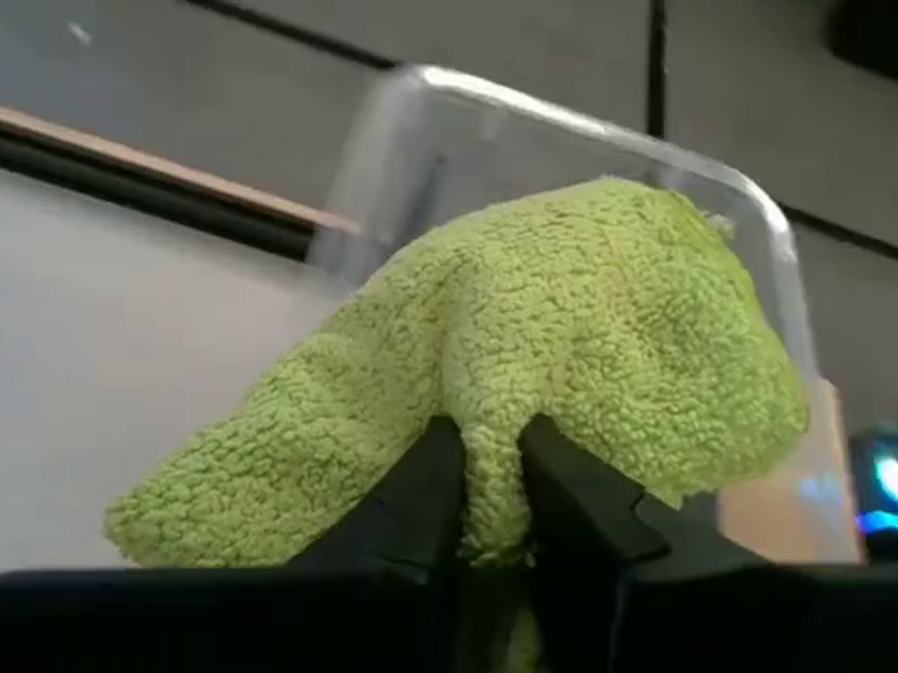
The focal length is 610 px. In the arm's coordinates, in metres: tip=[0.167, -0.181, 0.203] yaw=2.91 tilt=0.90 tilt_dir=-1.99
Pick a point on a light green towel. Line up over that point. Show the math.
Light green towel: at (575, 356)
Going straight down, the gripper lands at: (491, 441)
Error right in the image ~ 0.014 m
Error up in the image ~ 0.015 m
Image right, in the arm's axes = (cos(yaw), sin(yaw)) = (cos(2.91), sin(2.91)) = (-0.973, 0.230)
Image up, in the arm's axes = (-sin(yaw), cos(yaw)) = (-0.230, -0.973)
Move = error right * image right + error up * image up = 0.014 * (-0.973, 0.230) + 0.015 * (-0.230, -0.973) = (-0.017, -0.011) m
Target = tip + move = (0.167, -0.181) + (-0.017, -0.011) = (0.150, -0.192) m
Length of the move = sqrt((-0.017)**2 + (-0.011)**2) = 0.02025 m
Lined up already (within 0.02 m)? 0.02025 >= 0.02, so no
